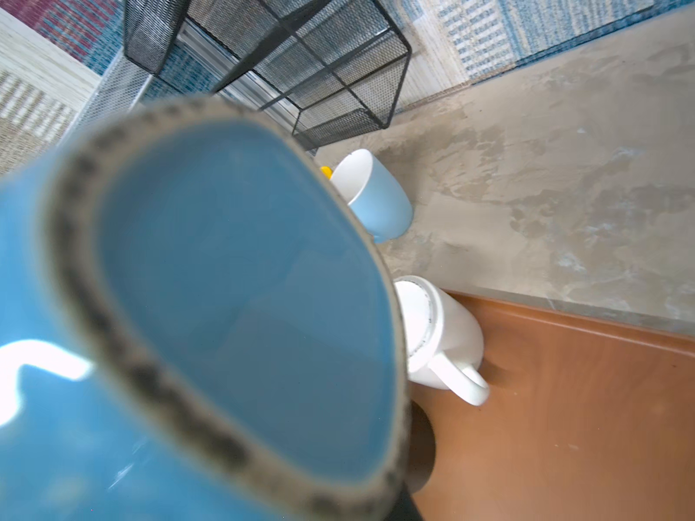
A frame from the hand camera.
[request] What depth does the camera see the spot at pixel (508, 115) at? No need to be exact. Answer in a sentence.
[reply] That's 0.36 m.
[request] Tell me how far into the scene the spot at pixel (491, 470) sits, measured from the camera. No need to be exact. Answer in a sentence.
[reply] I'd say 0.24 m.
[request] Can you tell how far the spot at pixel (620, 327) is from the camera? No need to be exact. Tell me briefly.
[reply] Roughly 0.21 m.
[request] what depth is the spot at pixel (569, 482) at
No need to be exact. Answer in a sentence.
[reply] It's about 0.20 m away.
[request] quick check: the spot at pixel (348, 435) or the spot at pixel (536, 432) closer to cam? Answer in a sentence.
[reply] It looks like the spot at pixel (348, 435) is nearer.
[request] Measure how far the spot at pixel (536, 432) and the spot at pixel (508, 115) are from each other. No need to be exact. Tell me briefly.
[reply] About 0.32 m.
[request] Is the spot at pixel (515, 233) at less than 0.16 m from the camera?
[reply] no
